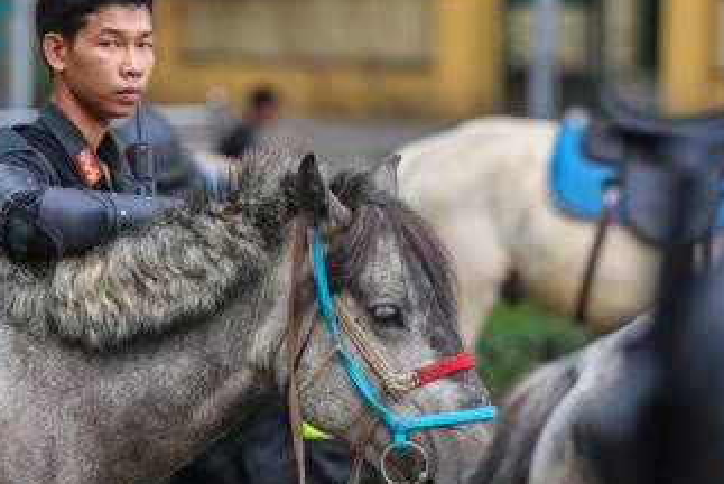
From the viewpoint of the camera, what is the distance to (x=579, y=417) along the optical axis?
6.38 metres

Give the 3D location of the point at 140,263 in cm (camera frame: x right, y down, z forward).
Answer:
(-48, 5, 970)

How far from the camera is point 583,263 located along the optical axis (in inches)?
844

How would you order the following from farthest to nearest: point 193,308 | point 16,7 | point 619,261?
point 16,7
point 619,261
point 193,308

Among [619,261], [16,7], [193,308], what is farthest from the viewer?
[16,7]

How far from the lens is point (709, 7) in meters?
57.2

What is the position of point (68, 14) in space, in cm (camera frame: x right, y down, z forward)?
(-70, -54, 1071)

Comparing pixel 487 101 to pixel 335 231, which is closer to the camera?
pixel 335 231

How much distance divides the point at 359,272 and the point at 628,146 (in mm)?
11191

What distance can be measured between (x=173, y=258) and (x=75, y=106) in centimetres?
118

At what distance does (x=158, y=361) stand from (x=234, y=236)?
318 millimetres

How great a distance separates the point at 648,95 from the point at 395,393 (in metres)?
50.1

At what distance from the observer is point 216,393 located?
9.79 m

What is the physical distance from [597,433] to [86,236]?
5010 mm

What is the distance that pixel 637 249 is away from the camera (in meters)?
21.5

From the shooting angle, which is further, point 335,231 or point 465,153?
point 465,153

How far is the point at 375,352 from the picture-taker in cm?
985

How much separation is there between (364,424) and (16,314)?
31.6 inches

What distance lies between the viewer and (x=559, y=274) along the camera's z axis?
852 inches

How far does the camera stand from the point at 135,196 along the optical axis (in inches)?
414

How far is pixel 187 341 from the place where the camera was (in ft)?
32.1

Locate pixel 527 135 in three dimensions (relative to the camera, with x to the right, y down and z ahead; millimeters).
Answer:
(816, -524, 22220)

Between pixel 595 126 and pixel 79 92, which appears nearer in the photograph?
pixel 79 92
